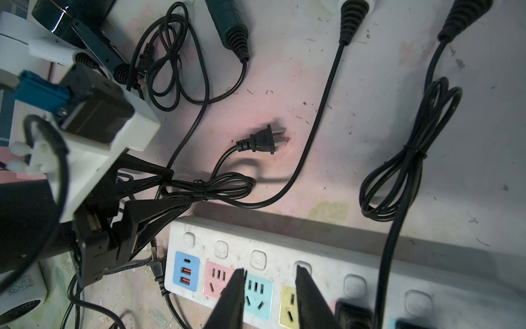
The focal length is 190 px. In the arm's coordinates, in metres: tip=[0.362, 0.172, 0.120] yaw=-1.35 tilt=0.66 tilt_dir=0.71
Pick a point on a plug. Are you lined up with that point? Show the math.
Plug: at (262, 142)
Going straight down, the gripper lands at: (301, 233)
Error right in the picture ≈ -0.035 m
Error up in the picture ≈ 0.089 m
Picture right, in the arm's axes = (cos(yaw), sin(yaw)) = (cos(-1.35), sin(-1.35)) = (0.219, -0.976)
Picture up, in the arm's axes = (-sin(yaw), cos(yaw)) = (0.976, 0.219)
Move = error right × picture right + error up × picture up = -0.035 × (0.219, -0.976) + 0.089 × (0.976, 0.219) = (0.079, 0.054) m
Target = tip + move = (0.362, 0.172) + (0.079, 0.054) = (0.441, 0.226) m
Distance to move = √(0.079² + 0.054²) = 0.096 m
Lined up (within 0.02 m)? 0.096 ≥ 0.02, so no
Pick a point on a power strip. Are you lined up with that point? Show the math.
Power strip: at (437, 298)
Going straight down, the gripper lands at: (301, 233)
Error right in the picture ≈ 0.100 m
Error up in the picture ≈ -0.029 m
Picture right, in the arm's axes = (cos(yaw), sin(yaw)) = (cos(-1.35), sin(-1.35)) = (0.219, -0.976)
Picture up, in the arm's axes = (-sin(yaw), cos(yaw)) = (0.976, 0.219)
Move = error right × picture right + error up × picture up = 0.100 × (0.219, -0.976) + (-0.029) × (0.976, 0.219) = (-0.006, -0.104) m
Target = tip + move = (0.362, 0.172) + (-0.006, -0.104) = (0.356, 0.068) m
Distance to move = √((-0.006)² + (-0.104)²) = 0.104 m
Lined up (within 0.02 m)? 0.104 ≥ 0.02, so no
